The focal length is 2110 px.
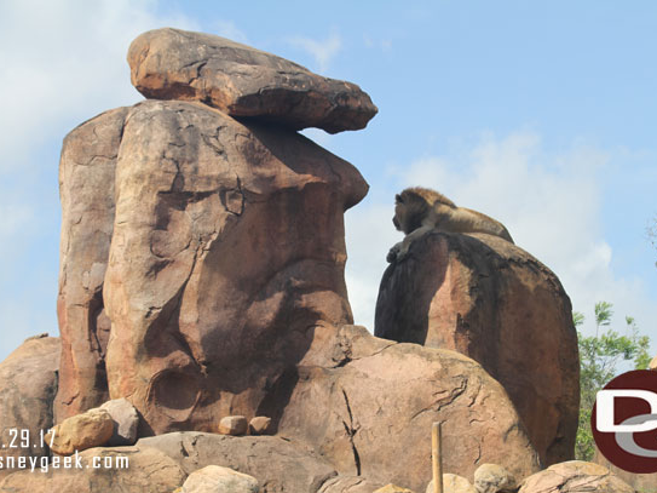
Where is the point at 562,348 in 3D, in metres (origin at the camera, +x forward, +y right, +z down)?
(22.37, 2.47, 1.08)

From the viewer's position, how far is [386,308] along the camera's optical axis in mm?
21217

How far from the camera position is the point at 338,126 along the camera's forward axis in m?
19.2

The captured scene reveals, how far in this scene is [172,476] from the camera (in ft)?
47.2

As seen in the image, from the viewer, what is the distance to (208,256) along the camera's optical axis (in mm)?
16519

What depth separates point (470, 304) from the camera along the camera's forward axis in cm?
1996

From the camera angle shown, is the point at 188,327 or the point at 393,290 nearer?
the point at 188,327

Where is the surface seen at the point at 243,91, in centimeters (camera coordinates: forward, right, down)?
(1746, -70, -128)

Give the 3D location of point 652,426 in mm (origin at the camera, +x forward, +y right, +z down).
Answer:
(22645, 3476, 1932)

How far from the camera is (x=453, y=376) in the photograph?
16.2m

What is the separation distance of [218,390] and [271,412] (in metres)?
0.64

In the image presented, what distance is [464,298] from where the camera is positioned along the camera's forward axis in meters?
19.9

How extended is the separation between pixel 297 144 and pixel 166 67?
1315 mm

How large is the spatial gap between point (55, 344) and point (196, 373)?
3237 mm

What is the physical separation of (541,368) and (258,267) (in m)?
5.57

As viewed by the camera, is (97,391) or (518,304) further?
(518,304)

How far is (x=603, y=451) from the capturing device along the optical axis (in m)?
21.3

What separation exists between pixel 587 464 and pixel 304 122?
16.7 feet

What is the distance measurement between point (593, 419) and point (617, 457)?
133cm

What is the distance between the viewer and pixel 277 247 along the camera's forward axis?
1760cm
